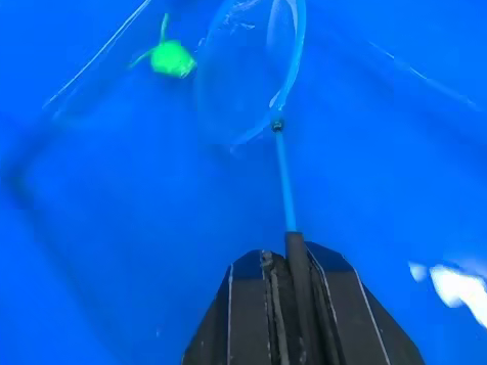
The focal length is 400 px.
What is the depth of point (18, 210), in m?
0.19
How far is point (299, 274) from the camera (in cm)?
7.5
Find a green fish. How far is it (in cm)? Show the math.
Position in the image: (171, 59)
Endpoints: (155, 46), (191, 71)
Apparent span = √((191 − 155)² + (71 − 46)²) = 44 px
Actual span ≈ 2.2 cm
Distance from the camera = focal length × actual span / apparent span = 400 × 2.2 / 44 = 20.0 cm
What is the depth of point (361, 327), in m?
0.06
